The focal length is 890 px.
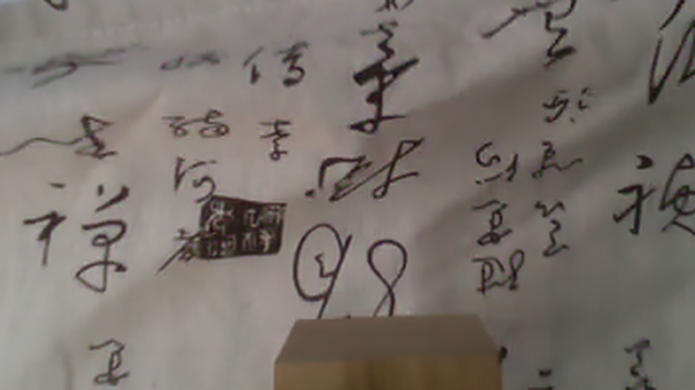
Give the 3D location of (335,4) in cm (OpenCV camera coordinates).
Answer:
(-0.4, -7.0, 32.5)

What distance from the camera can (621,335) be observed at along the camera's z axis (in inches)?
12.78

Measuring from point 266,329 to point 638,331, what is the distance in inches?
5.40

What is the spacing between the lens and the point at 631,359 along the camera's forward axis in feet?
1.066

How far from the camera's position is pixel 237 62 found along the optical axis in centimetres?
32.6

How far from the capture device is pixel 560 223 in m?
0.322

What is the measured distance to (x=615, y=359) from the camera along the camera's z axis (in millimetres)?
325

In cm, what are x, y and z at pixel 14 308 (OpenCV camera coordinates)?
(-12.0, 4.1, 33.3)

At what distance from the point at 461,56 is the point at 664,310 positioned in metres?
0.120

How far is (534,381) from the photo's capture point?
0.328m

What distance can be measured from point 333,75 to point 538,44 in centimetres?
7.4

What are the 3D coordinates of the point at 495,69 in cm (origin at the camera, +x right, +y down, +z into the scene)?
(5.3, -4.5, 31.4)

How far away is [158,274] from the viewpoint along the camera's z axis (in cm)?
33.1

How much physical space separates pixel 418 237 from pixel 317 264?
0.126ft

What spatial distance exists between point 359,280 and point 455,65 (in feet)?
0.282

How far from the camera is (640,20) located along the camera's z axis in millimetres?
311

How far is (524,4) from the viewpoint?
31.6 centimetres

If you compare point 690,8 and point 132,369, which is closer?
point 690,8

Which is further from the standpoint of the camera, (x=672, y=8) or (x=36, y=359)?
(x=36, y=359)

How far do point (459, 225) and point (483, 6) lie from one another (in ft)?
0.263
